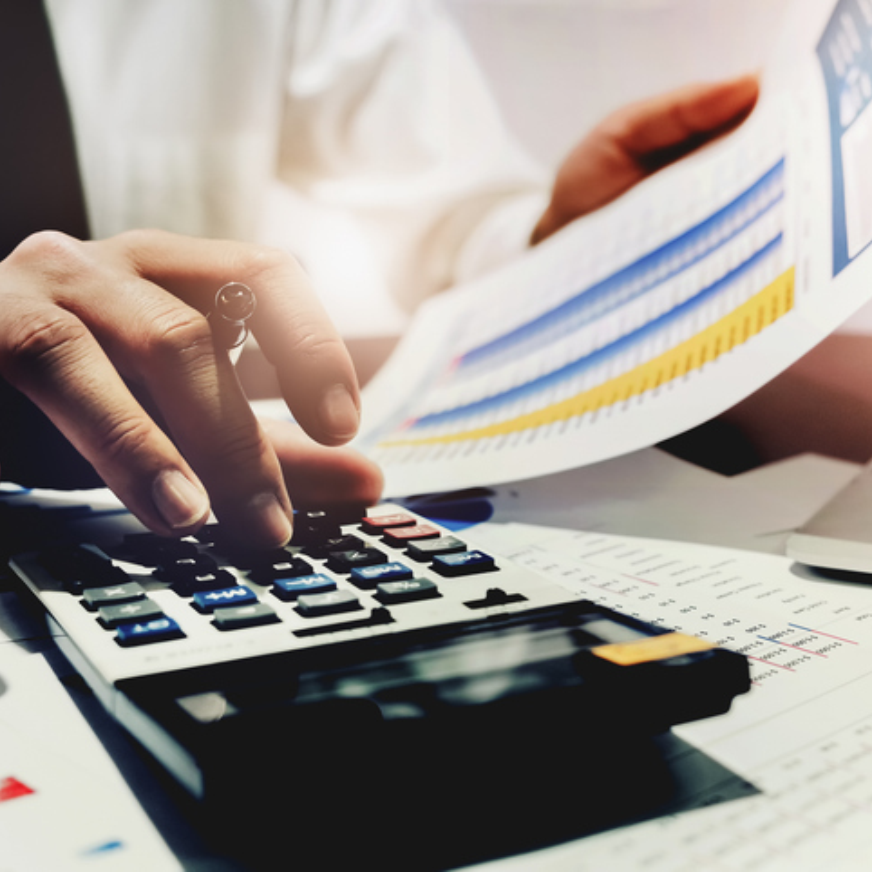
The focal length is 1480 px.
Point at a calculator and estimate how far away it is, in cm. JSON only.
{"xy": [353, 657], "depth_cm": 30.3}
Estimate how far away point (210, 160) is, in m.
0.52
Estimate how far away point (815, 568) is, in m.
0.41
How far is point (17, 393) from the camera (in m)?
0.38
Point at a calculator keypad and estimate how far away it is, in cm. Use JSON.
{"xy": [283, 579], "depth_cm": 33.6}
